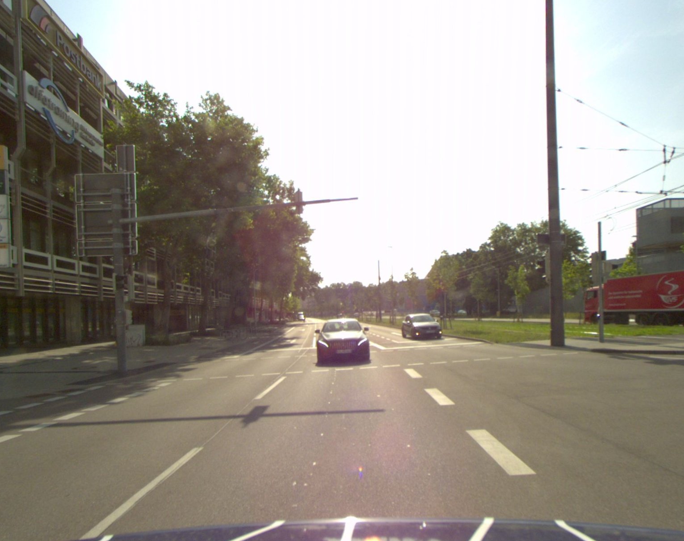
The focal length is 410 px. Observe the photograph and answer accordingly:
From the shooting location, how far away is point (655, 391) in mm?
7110

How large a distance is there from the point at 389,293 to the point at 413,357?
118 ft

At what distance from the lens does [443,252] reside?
99.2 feet

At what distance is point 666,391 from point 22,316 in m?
31.9

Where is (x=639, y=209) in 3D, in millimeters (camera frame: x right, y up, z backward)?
(36329, 7235, -49546)

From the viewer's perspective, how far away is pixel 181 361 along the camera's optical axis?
56.0ft

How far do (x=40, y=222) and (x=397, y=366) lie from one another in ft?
73.1

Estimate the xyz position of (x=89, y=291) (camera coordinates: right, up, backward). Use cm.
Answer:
(-1581, -139, -2600)

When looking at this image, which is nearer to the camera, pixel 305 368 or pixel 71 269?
pixel 305 368

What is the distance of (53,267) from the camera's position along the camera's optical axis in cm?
2266

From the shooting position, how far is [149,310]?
45520 millimetres

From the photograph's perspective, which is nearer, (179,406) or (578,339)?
(179,406)

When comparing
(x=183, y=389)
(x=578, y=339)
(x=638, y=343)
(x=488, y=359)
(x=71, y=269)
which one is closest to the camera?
(x=183, y=389)

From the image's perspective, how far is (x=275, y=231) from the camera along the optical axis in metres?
38.1

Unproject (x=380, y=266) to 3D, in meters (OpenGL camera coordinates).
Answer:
(6.28, 0.43, -65.06)

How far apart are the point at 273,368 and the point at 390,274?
37701 millimetres

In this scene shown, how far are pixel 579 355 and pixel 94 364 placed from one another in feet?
58.9

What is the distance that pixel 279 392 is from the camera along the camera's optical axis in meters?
9.03

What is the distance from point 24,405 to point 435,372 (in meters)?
9.93

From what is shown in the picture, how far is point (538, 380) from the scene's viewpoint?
8870mm

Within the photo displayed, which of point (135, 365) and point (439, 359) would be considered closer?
point (439, 359)

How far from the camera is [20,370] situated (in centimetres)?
1483

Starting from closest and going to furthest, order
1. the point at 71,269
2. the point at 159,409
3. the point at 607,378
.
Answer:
1. the point at 159,409
2. the point at 607,378
3. the point at 71,269
